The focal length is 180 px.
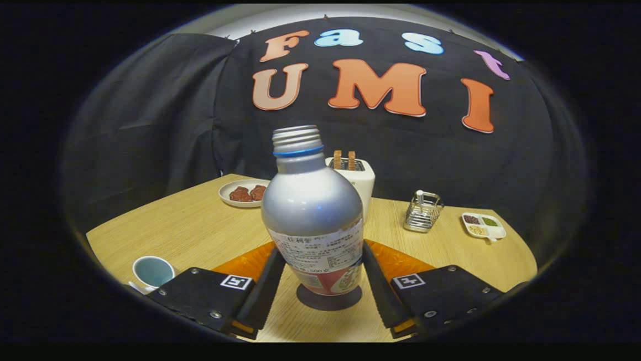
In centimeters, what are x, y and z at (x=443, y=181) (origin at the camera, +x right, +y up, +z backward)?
(48.3, -0.6, -59.5)

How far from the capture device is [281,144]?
0.095 meters

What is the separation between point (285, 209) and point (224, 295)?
63 mm

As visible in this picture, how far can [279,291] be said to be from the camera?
0.233 metres

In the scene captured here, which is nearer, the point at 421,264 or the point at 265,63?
the point at 421,264

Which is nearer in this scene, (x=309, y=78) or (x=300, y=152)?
(x=300, y=152)

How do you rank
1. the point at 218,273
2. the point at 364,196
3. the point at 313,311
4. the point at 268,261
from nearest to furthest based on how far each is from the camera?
the point at 218,273 < the point at 268,261 < the point at 313,311 < the point at 364,196

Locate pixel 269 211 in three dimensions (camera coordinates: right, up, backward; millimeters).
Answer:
(-29, -20, -98)

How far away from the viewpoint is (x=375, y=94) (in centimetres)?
56.9

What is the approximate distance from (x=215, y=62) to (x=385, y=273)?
3.373 ft

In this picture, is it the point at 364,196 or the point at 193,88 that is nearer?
the point at 364,196

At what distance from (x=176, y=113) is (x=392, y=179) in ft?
3.262

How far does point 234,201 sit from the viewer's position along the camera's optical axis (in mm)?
448

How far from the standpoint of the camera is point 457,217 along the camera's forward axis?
18.48 inches

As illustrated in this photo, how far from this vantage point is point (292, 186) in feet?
0.316

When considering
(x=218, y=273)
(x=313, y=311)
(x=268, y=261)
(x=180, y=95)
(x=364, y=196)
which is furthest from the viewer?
(x=180, y=95)

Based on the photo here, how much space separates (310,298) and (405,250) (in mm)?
234

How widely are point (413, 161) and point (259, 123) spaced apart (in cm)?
67.8

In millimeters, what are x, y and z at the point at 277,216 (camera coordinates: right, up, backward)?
(-23, -23, -95)

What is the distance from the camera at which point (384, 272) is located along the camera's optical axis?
92mm

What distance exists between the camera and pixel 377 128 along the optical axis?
0.615 meters

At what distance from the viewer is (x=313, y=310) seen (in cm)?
20.2

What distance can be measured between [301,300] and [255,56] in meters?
1.028
